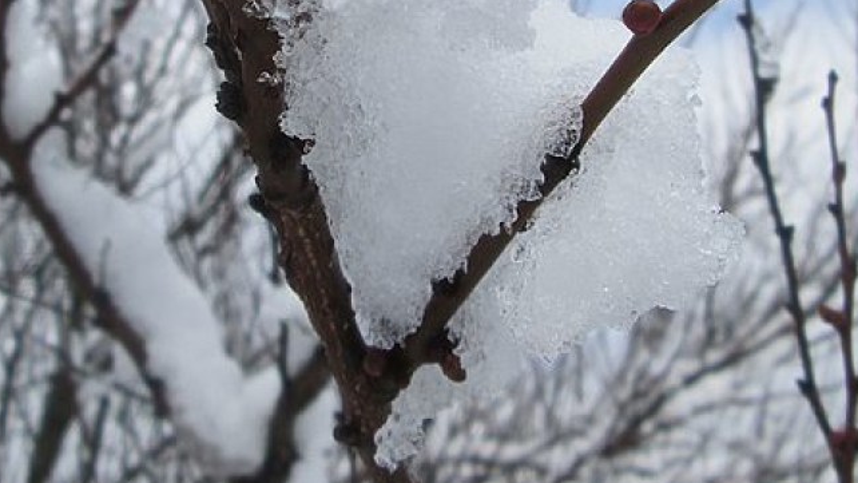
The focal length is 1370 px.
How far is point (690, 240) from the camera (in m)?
0.270
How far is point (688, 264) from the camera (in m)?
0.270
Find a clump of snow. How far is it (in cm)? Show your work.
Location: (574, 233)
Edges: (381, 458), (686, 52)
Apparent size = √((686 - 381)² + (458 - 52)²) = 508 px
Real size ≈ 10.0 cm
Distance = focal length × real size / apparent size = 1370 × 10.0 / 508 = 27.0 cm
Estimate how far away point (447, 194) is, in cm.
26.8
